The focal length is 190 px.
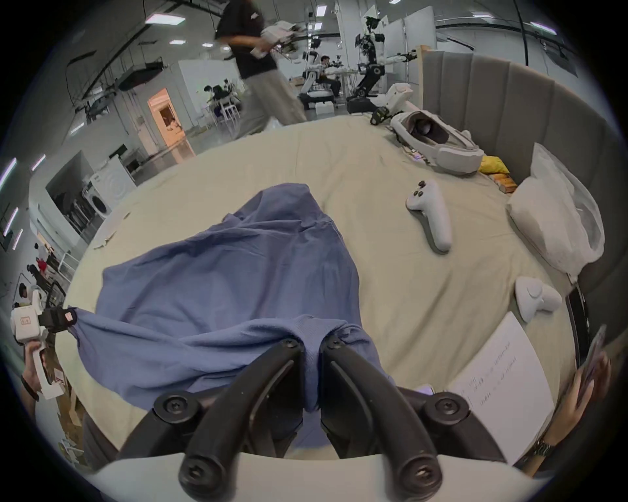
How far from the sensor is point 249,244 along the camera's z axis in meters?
0.237

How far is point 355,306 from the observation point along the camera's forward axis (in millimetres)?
192

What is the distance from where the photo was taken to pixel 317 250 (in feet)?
0.741

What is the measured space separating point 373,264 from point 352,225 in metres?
0.075

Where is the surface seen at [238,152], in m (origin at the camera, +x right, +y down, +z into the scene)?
(-0.275, -0.360, 0.580)

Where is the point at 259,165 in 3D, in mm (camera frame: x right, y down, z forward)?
(-151, -236, 462)

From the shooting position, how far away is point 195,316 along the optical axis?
20.7 centimetres

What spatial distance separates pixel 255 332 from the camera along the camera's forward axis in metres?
0.135

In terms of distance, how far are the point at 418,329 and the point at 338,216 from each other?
20.1cm

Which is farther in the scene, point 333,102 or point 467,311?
point 333,102

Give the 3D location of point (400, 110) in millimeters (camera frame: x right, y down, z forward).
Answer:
(317, -520, 506)

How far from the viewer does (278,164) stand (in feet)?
1.451

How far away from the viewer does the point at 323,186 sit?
1.150 feet

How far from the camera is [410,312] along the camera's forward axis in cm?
18.7

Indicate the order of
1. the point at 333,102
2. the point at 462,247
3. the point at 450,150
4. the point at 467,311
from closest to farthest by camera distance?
the point at 467,311
the point at 462,247
the point at 450,150
the point at 333,102

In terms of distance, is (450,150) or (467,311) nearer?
(467,311)

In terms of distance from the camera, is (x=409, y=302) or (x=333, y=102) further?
(x=333, y=102)

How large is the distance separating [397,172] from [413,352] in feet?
1.136

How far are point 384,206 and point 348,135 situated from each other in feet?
1.229

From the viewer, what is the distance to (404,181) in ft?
1.085

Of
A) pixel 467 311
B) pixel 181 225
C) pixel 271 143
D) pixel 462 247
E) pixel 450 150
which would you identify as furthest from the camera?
pixel 271 143

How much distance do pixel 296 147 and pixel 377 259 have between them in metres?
0.437

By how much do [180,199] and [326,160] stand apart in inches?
17.15
